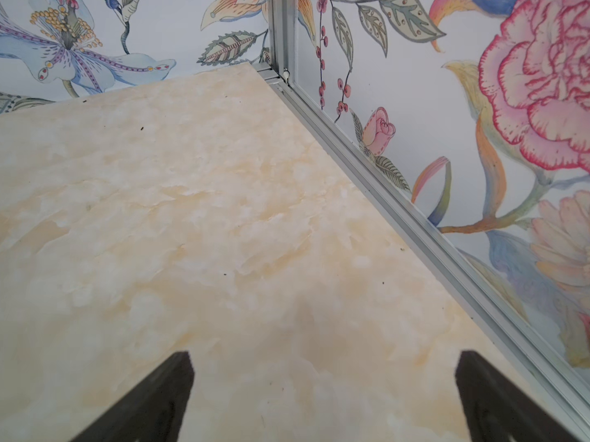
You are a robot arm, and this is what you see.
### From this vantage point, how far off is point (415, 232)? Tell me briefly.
It's 32 centimeters away.

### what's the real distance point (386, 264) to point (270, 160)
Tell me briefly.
Approximately 17 centimeters.

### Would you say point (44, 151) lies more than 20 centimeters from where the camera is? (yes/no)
yes

